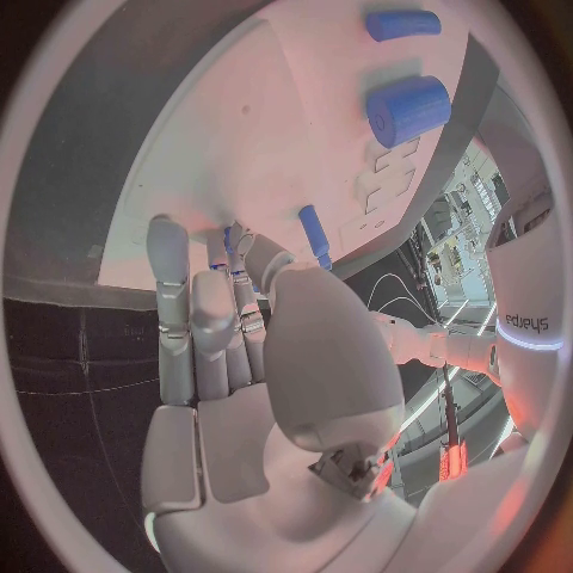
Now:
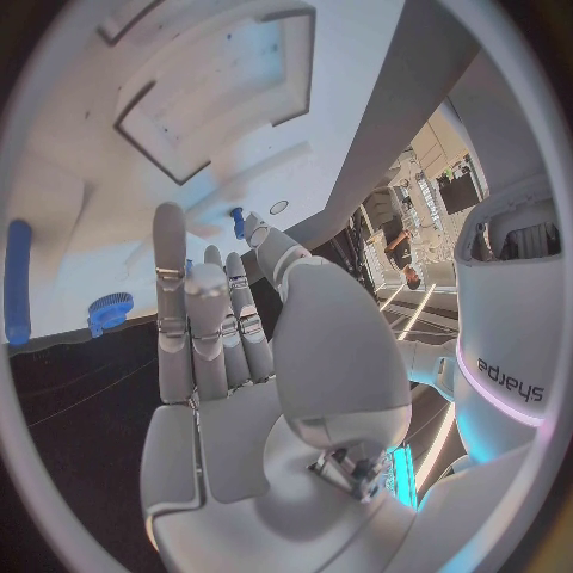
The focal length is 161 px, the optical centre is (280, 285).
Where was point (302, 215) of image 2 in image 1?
[385, 229]
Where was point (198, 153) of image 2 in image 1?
[374, 205]
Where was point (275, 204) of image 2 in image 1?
[376, 223]
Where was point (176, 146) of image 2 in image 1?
[371, 203]
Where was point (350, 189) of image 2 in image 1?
[414, 209]
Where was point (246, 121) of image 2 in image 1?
[388, 196]
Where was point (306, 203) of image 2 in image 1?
[389, 221]
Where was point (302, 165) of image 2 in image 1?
[393, 203]
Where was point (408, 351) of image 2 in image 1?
[465, 341]
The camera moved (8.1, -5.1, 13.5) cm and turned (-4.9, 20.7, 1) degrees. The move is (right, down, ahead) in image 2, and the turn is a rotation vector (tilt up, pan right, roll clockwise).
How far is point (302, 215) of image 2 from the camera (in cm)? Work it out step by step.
Same point in image 1: (385, 229)
Lens distortion: too large to triangulate
Depth: about 23.8 cm
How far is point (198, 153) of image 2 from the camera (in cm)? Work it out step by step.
Same point in image 1: (374, 205)
Lens distortion: too large to triangulate
Depth: about 5.2 cm
